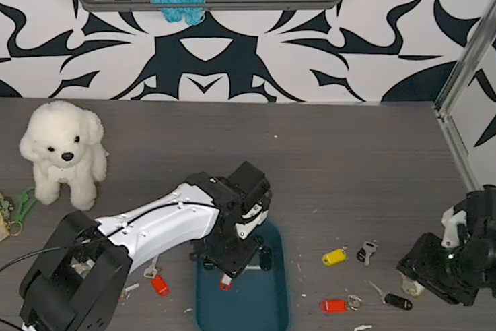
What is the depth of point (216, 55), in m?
1.164
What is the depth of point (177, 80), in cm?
121.0
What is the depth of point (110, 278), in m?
0.513
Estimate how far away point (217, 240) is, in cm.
77.7
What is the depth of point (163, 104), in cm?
123.8
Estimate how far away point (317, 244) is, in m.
0.986
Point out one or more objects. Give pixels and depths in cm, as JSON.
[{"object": "white plush dog", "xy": [62, 142], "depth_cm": 92.1}, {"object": "blue scrunchie", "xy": [178, 1], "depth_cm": 92.3}, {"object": "green keychain bundle", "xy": [13, 211], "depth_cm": 103.3}]
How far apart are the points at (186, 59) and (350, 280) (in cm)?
58.2
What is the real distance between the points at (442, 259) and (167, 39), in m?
0.698
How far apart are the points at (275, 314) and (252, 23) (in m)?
0.599
